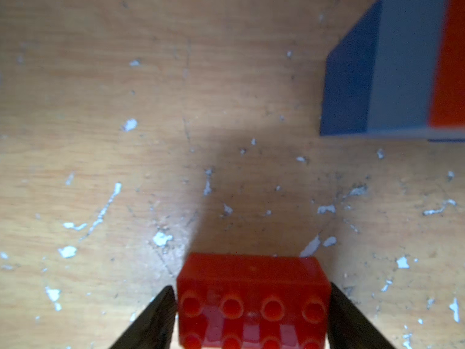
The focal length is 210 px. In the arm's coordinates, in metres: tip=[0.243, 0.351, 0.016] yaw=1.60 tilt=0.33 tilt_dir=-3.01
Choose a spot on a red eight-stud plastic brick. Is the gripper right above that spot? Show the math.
Red eight-stud plastic brick: at (253, 303)
Going straight down, the gripper lands at: (245, 296)
Gap right in the image ≈ 0.004 m
Gap up in the image ≈ 0.005 m, ignoring height (the point only appears below the landing spot because of the viewpoint)
Image right, in the arm's axes = (cos(yaw), sin(yaw)) = (cos(1.60), sin(1.60)) = (-0.029, 1.000)
Image up, in the arm's axes = (-sin(yaw), cos(yaw)) = (-1.000, -0.029)
Move = gap right × image right + gap up × image up = 0.004 × (-0.029, 1.000) + 0.005 × (-1.000, -0.029) = (-0.005, 0.004) m
Target = tip + move = (0.243, 0.351) + (-0.005, 0.004) = (0.238, 0.355) m
Length of the move = √((-0.005)² + 0.004²) = 0.006 m
Lined up (within 0.02 m)? 0.006 < 0.02, so yes
